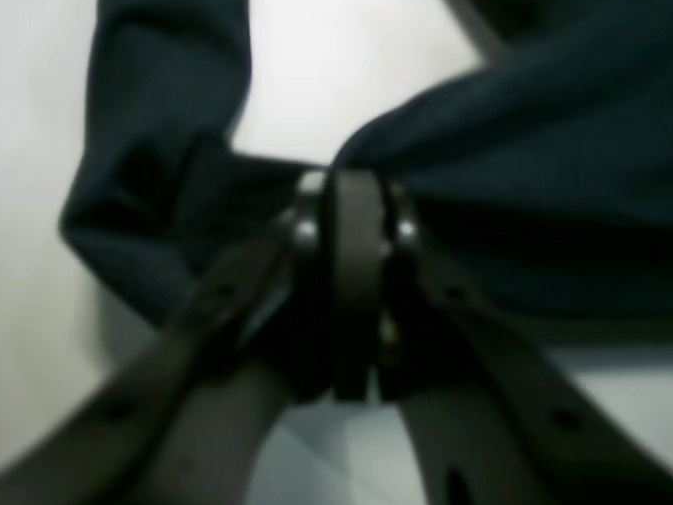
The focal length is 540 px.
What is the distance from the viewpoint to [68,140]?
0.647ft

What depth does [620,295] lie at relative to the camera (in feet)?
0.594

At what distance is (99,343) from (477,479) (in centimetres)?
15.3

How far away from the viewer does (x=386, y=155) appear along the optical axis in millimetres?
177

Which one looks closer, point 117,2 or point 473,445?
point 473,445

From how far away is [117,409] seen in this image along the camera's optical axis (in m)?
0.063

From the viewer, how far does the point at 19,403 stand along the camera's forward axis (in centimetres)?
18.4

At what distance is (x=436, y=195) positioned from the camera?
0.580 ft

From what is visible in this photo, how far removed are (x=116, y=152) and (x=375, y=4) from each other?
115 mm

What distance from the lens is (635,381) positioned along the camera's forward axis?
7.41 inches

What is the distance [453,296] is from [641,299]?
0.126m

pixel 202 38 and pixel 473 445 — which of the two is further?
pixel 202 38

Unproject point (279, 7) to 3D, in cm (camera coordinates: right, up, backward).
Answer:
(-2.2, 9.5, -20.9)

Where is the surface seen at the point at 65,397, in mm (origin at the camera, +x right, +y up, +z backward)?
(-91, -49, -185)

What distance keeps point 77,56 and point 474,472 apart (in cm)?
20.1

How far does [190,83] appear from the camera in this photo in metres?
0.187

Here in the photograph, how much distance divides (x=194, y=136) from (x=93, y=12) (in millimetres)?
73

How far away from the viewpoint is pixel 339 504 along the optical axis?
0.185 meters

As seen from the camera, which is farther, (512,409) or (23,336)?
(23,336)

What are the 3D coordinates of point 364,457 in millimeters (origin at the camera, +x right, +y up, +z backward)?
(10, -70, -187)

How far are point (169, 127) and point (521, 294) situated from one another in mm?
129
